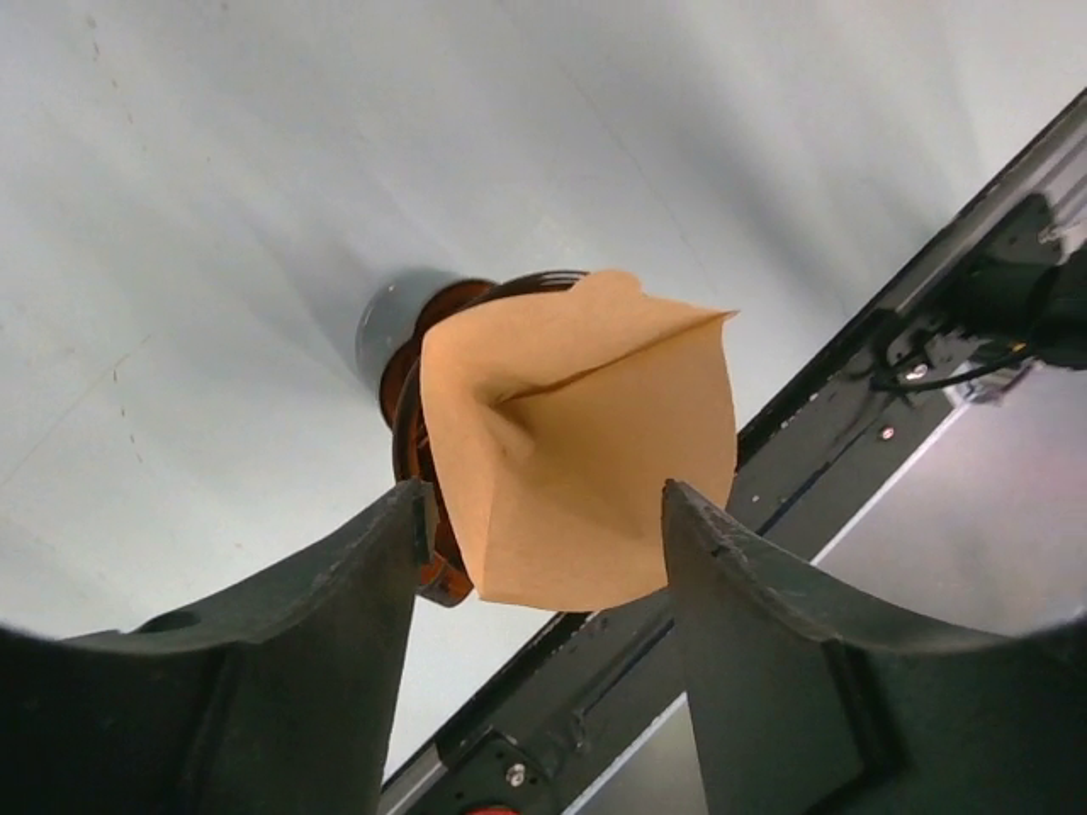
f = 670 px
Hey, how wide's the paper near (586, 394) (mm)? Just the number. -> 91
